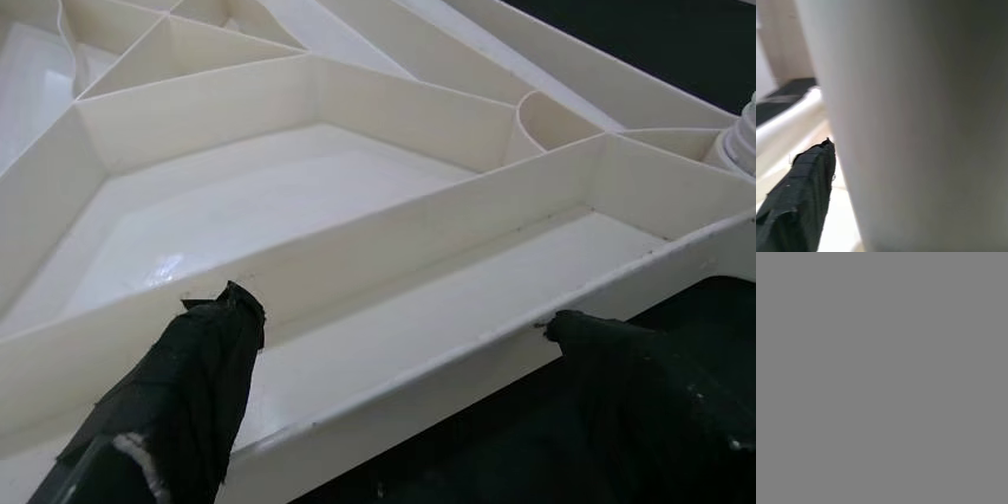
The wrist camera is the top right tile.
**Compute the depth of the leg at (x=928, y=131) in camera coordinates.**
~2.0 inches

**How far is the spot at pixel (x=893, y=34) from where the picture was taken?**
~1.6 inches

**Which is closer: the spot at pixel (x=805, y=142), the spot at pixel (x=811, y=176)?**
the spot at pixel (x=811, y=176)

